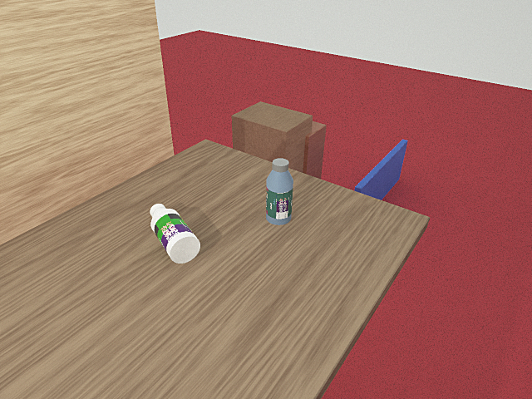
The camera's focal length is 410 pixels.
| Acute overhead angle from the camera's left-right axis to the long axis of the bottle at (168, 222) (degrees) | 58 |
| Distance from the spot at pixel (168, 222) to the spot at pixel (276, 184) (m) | 0.205 |
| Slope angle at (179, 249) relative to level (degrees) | 90 |
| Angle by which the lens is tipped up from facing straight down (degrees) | 56 |
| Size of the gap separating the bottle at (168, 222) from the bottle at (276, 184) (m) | 0.155 |
